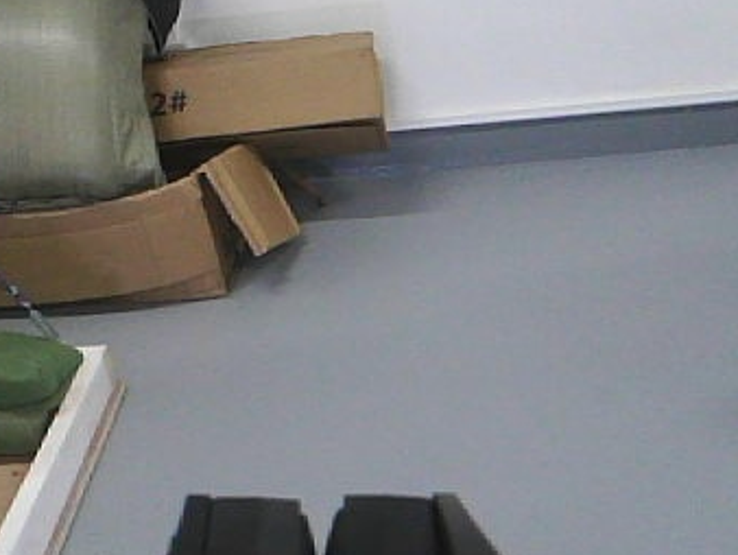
**The spot at column 138, row 3 is how far from the camera? A rough figure will do.**
2.2 m.

**what depth is the spot at column 132, row 239 at
A rough figure will do.**
2.0 m.

**What depth does the camera see the spot at column 88, row 232 at? A rough figure will do.**
2.0 m.

**What's the depth of the spot at column 247, row 317 in this frame? A rough figure will do.**
2.0 m.

**Can you estimate how far the spot at column 247, row 317 is from the spot at column 138, row 3? A rough figure will do.**
0.7 m.

**Give an estimate of the distance between the spot at column 293, row 435 and the spot at column 132, row 239. A rough figure will do.**
0.6 m.

**I need the actual distance from the spot at column 88, row 232 to the spot at column 188, row 208, not the on-screen one. A rough figure will do.**
0.2 m.

**Need to know the nearer one: the spot at column 293, row 435 or the spot at column 225, row 164.**
The spot at column 293, row 435.

